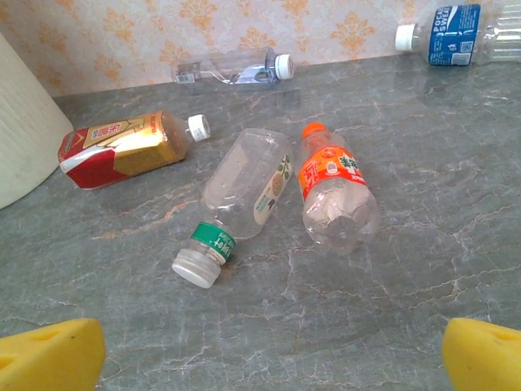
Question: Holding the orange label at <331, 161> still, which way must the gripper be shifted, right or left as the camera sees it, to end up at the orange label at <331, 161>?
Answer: Right

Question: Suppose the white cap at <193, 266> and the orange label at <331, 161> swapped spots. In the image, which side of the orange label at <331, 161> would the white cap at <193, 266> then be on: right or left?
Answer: Right

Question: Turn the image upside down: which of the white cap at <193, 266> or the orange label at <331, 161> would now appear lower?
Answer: The orange label

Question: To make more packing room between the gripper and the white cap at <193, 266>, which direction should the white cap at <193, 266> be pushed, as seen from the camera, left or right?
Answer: Left

